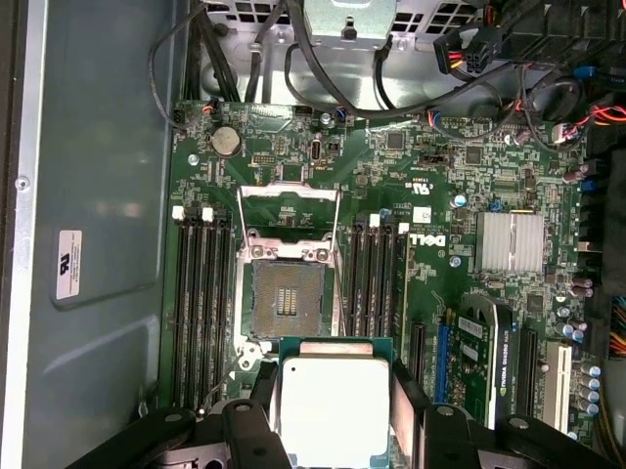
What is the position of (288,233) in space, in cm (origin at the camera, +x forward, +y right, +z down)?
(28.4, -1.7, -0.6)

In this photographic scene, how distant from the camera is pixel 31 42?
133 mm

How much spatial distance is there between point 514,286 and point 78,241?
0.28 metres

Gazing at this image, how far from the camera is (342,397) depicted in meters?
0.14

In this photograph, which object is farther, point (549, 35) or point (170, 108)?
point (170, 108)

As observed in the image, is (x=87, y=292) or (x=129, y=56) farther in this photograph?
(x=129, y=56)

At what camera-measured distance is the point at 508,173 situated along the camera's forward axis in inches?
11.22

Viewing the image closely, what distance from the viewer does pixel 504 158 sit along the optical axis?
0.28m

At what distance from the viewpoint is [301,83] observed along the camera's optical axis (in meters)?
0.30

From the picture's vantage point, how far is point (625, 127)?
0.25 m

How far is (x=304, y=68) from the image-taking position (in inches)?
11.74

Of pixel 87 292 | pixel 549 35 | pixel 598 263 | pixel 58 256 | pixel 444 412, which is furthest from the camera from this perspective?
pixel 598 263

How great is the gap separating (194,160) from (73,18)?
0.13 metres

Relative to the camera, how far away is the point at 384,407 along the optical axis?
5.75 inches

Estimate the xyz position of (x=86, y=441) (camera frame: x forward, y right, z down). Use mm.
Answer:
(196, -115, 102)

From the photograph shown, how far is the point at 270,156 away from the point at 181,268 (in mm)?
104

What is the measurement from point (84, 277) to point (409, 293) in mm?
208

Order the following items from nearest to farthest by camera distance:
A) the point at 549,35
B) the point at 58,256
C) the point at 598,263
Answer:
the point at 58,256 < the point at 549,35 < the point at 598,263

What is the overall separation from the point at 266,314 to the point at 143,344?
8.7 centimetres

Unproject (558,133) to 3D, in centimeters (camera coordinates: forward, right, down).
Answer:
(28.1, 18.1, -8.0)

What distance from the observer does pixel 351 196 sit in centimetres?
28.4

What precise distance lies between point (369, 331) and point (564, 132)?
0.20 metres
